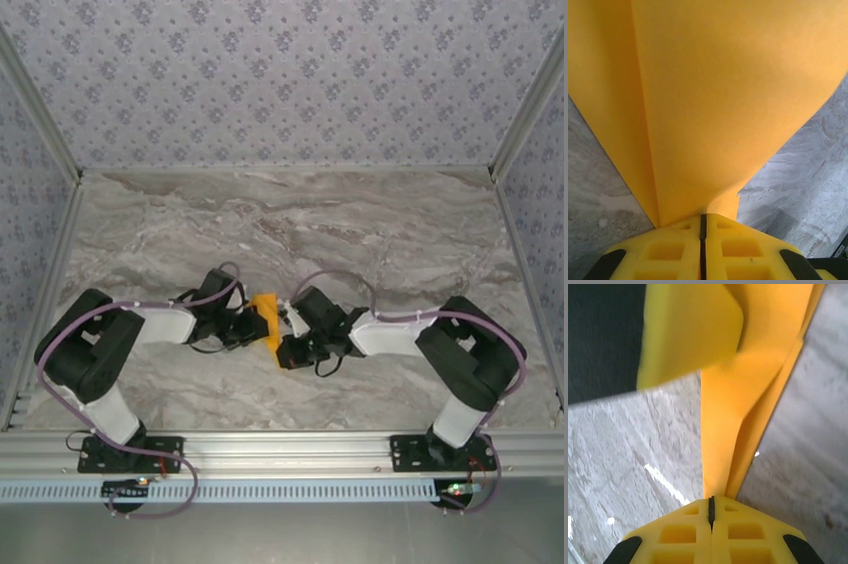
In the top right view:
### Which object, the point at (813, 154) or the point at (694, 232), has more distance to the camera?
The point at (813, 154).

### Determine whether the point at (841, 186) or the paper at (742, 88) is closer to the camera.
The paper at (742, 88).

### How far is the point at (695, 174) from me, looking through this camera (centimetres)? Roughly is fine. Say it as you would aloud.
Eight centimetres.

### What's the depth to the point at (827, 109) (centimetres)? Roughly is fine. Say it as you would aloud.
Seventeen centimetres.

